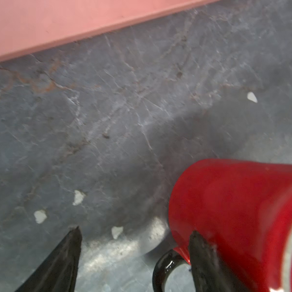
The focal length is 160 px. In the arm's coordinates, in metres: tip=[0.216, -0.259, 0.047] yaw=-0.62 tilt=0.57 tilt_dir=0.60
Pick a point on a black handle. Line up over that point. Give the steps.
Black handle: pixel (163, 267)
Spot straight below the gripper: (122, 213)
Gap right in the image ≈ 0.031 m
Gap up in the image ≈ -0.038 m
Image right, in the arm's axes = (cos(yaw), sin(yaw)) = (cos(-0.62), sin(-0.62)) = (0.814, -0.581)
Image up, in the arm's axes = (-sin(yaw), cos(yaw)) = (0.581, 0.814)
Move = gap right × image right + gap up × image up = 0.031 × (0.814, -0.581) + (-0.038) × (0.581, 0.814) = (0.003, -0.049) m
Target = tip + move = (0.216, -0.259) + (0.003, -0.049) = (0.219, -0.308) m
Length of the move = √(0.003² + (-0.049)²) = 0.049 m
Lined up before moving (within 0.02 m)? 0.049 ≥ 0.02, so no
